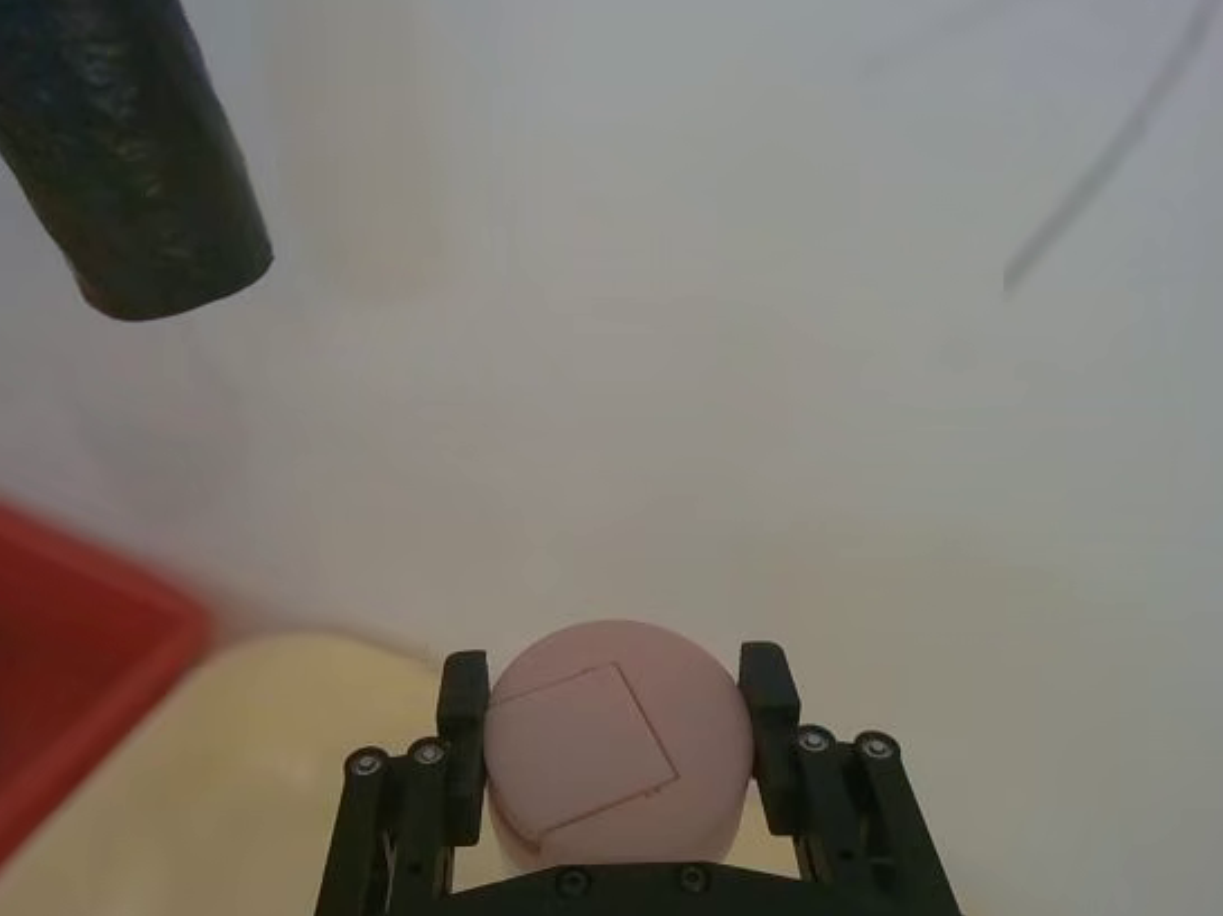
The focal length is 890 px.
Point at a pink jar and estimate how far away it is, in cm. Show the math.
Pixel: (585, 769)
Edges: (484, 748), (750, 735)
Size in the image = √((750 − 484)² + (748 − 735)²) = 266 px
Actual size ≈ 4.7 cm
Distance from the camera = focal length × actual size / size in the image = 890 × 4.7 / 266 = 15.7 cm
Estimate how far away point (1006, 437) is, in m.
0.287
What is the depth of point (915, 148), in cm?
25.6
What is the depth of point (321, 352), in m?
0.322
